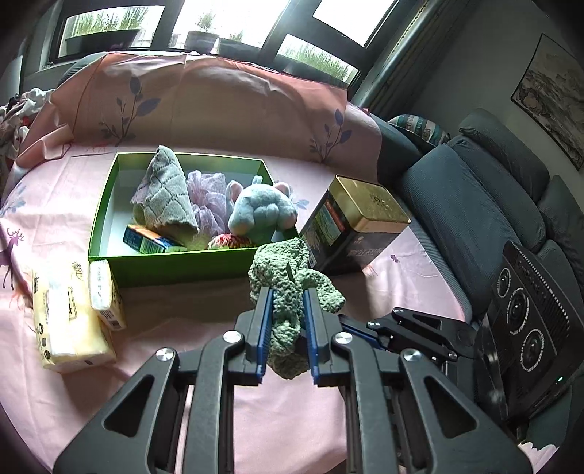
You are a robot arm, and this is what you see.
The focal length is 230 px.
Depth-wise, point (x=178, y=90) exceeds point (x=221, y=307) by 13.4 centimetres.
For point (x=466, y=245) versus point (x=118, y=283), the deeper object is point (x=466, y=245).
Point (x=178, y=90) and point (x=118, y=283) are 46.3 centimetres apart.
